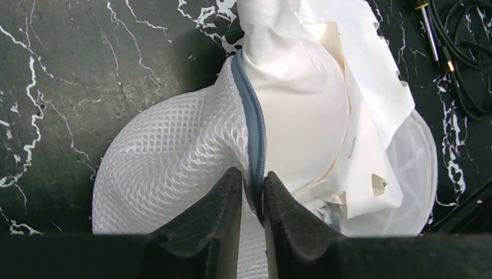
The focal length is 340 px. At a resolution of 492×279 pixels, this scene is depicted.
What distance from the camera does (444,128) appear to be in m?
0.388

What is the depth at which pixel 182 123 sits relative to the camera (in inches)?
7.47

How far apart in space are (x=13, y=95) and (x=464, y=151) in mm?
452

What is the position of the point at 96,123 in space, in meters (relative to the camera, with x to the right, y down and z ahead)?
(-0.096, -0.010, 0.222)

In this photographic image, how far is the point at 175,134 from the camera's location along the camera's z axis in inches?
7.30

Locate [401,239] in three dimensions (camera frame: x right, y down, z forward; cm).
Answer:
(1.6, 1.0, 3.4)

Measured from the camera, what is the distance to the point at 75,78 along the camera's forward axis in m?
0.218

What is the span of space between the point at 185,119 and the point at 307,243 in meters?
0.132

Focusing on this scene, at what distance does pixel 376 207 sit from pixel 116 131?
0.207 meters

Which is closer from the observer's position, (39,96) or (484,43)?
(39,96)

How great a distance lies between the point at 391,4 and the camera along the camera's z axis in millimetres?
358

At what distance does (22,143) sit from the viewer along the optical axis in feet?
0.667

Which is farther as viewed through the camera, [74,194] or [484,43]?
[484,43]

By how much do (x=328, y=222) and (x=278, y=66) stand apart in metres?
0.144

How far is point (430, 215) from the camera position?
0.365 meters

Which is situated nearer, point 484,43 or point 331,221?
point 331,221

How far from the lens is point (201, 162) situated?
14.7 cm
